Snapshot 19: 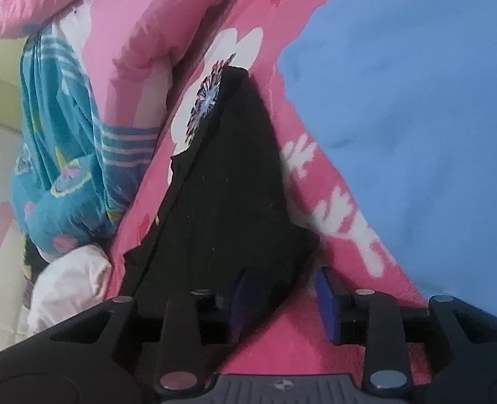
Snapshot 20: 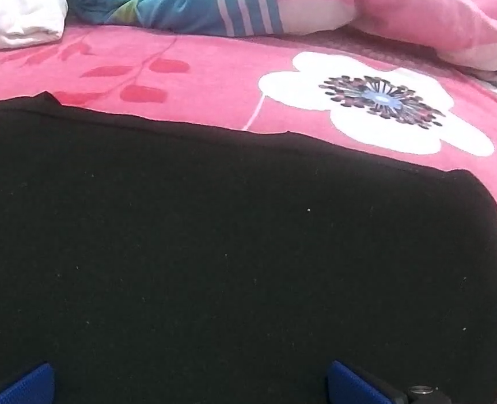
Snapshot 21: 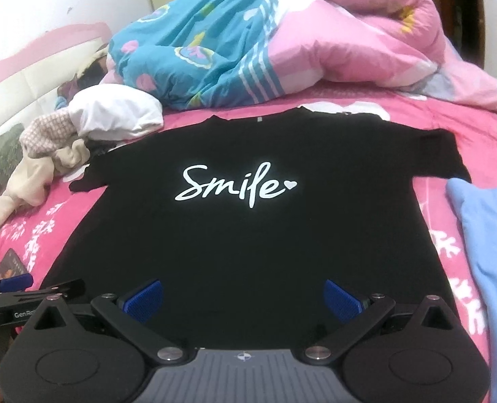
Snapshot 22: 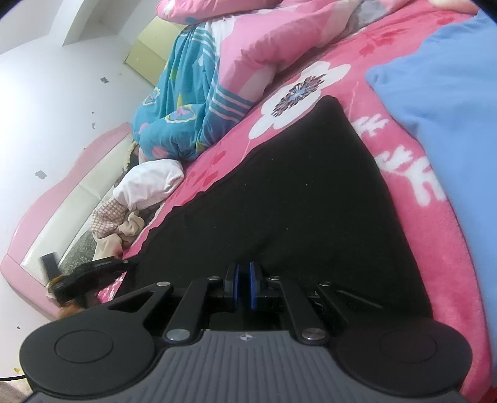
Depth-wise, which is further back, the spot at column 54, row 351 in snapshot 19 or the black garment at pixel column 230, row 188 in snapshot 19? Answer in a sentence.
The black garment at pixel column 230, row 188 in snapshot 19 is more distant.
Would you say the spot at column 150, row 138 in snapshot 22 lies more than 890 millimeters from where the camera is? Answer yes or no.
no
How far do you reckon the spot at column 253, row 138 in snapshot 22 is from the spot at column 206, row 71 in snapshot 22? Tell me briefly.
roughly 376 millimeters
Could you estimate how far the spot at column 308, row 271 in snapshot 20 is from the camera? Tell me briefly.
Maybe 185 millimeters.
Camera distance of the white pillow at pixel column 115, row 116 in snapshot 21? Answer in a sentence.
It's roughly 521 millimeters from the lens.
